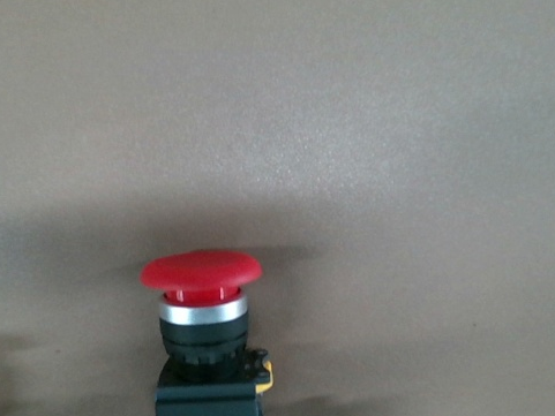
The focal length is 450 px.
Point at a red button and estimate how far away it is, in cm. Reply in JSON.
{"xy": [202, 278], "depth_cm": 14.2}
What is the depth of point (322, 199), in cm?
16.2
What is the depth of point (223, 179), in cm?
16.0
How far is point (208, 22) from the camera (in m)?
0.151
